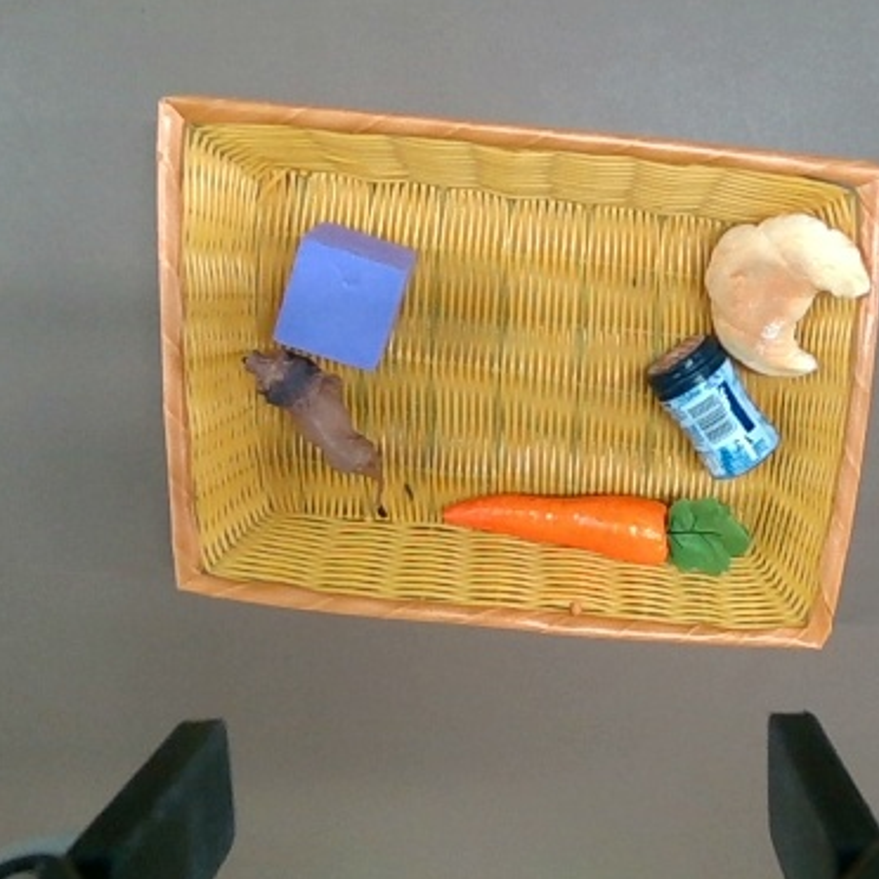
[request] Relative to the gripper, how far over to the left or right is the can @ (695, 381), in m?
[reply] Roughly 0.090 metres right for the can @ (695, 381).
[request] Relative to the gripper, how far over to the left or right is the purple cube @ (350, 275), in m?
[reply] Roughly 0.101 metres left for the purple cube @ (350, 275).
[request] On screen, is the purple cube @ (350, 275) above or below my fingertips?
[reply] The purple cube @ (350, 275) appears above the fingertips in the 2D image.
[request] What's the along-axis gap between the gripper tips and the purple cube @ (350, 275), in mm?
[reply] Around 344 millimetres forward.
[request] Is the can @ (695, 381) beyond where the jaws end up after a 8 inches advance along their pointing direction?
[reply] Yep
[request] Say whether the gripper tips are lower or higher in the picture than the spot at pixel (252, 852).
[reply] In the picture, the gripper tips appear higher than the spot at pixel (252, 852).
